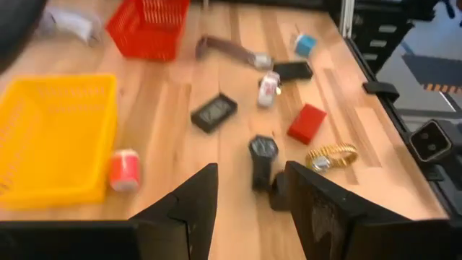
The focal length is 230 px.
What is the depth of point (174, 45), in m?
0.370
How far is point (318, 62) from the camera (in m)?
0.447
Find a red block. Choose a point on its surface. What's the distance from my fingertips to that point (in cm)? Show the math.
Where the fingertips would meet: at (254, 173), depth ≈ 11.0 cm
Red block: at (305, 126), depth ≈ 32.3 cm
Ahead = object depth - fingertip depth = 32.3 - 11.0 = 21.3 cm
Right of the fingertips ≈ 9.1 cm
Down from the fingertips ≈ -2.8 cm
Distance = sqrt(ahead^2 + right^2 + down^2) = sqrt(21.3^2 + 9.1^2 + (-2.8)^2) = 23.3 cm
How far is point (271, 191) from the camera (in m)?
0.263
